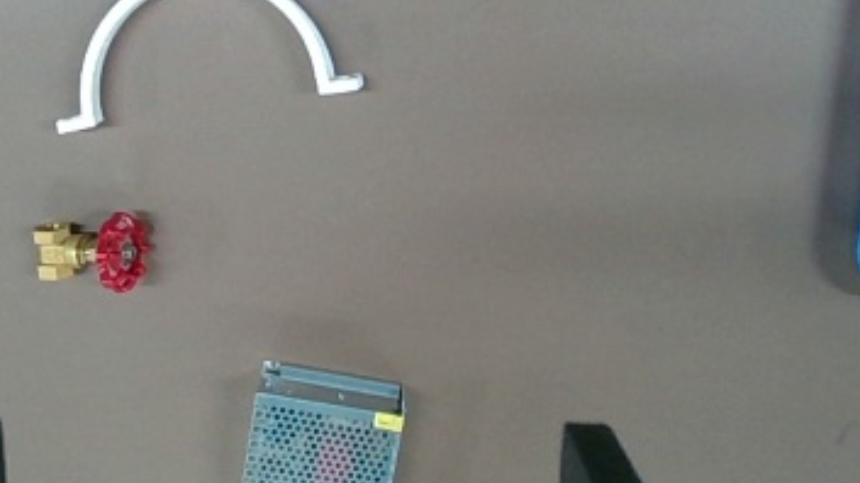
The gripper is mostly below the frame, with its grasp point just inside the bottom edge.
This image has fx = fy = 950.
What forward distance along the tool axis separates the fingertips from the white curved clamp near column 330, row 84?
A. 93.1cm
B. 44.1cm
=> B.
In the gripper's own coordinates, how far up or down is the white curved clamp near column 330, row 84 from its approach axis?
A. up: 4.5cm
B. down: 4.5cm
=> A.
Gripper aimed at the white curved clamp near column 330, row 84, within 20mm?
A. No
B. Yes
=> A.
